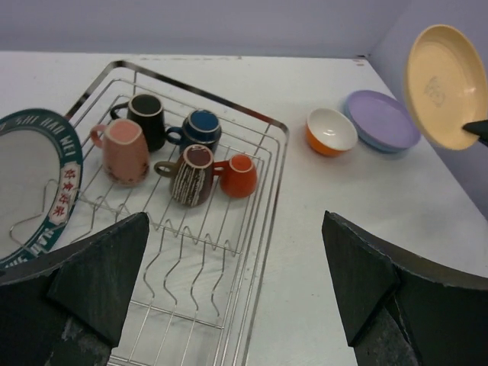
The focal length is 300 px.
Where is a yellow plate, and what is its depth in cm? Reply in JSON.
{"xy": [444, 83], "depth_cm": 49.6}
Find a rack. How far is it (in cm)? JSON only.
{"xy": [192, 313], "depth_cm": 41.1}
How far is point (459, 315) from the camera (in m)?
0.055
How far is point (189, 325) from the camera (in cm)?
40.1
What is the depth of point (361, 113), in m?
0.752
